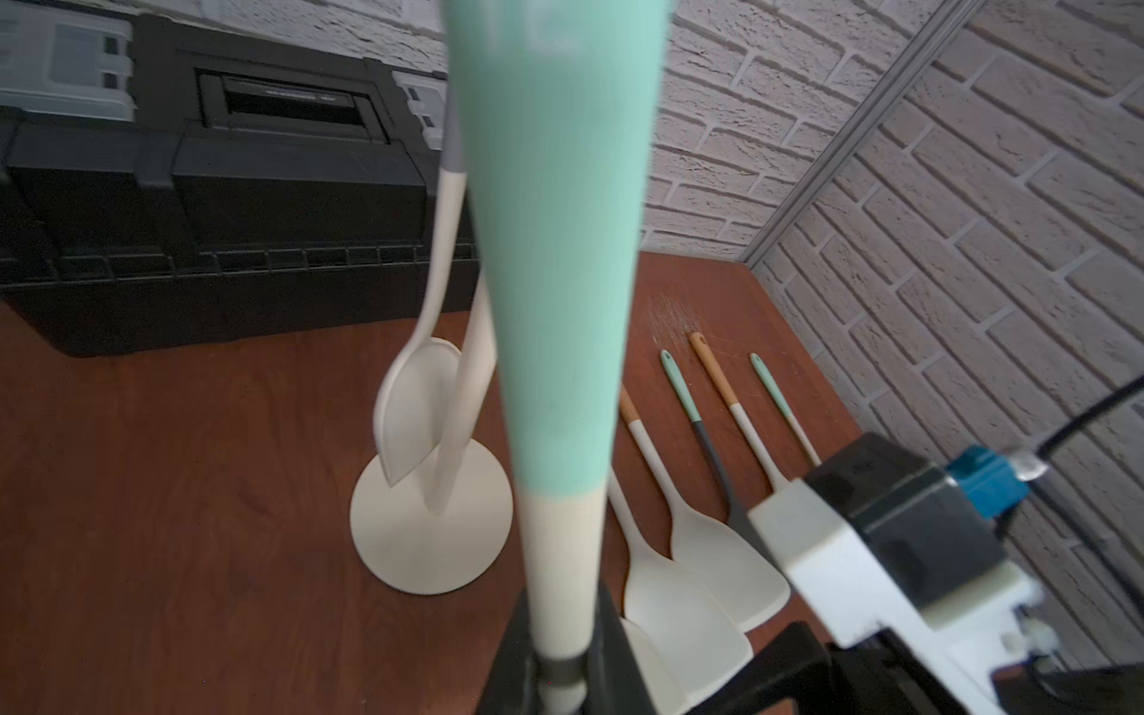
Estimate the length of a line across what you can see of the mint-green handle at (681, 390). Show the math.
Actual size ≈ 10.7 cm
Edge pixels: (663, 350), (696, 421)
Size in pixels = sqrt((696 - 663)^2 + (421 - 350)^2) = 78 px
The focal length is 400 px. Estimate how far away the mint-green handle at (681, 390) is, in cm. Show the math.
Depth = focal length * actual size / size in pixels = 400 * 10.7 / 78 = 54.9 cm
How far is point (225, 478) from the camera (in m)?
0.322
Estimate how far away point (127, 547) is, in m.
0.281
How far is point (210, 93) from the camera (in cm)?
29.7
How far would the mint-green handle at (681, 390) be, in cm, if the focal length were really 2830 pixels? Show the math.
Depth = focal length * actual size / size in pixels = 2830 * 10.7 / 78 = 388.2 cm
